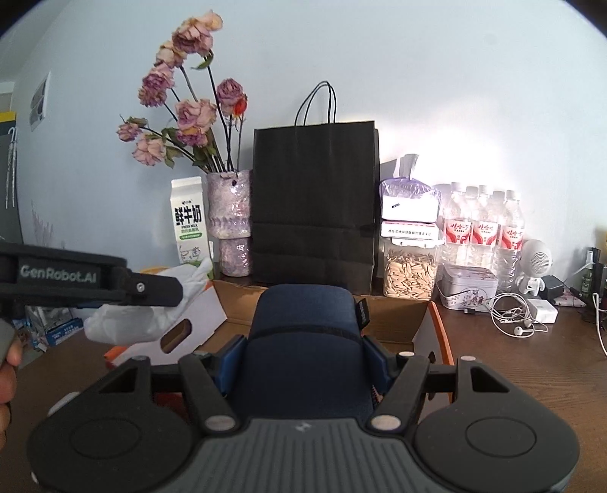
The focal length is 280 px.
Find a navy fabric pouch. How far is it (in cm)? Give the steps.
Pixel: (305, 334)
Endpoints: (243, 351), (363, 351)
Size in the image = 363 − 243 = 120 px
Actual size ≈ 5.2 cm
Depth = focal length × actual size / size in the image = 280 × 5.2 / 120 = 12.1 cm
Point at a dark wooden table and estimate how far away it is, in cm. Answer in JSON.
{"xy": [531, 364], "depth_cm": 29.1}
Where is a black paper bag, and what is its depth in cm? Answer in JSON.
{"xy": [314, 200], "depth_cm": 52.4}
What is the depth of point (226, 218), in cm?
58.2
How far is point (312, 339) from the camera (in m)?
0.118
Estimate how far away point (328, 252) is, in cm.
54.2
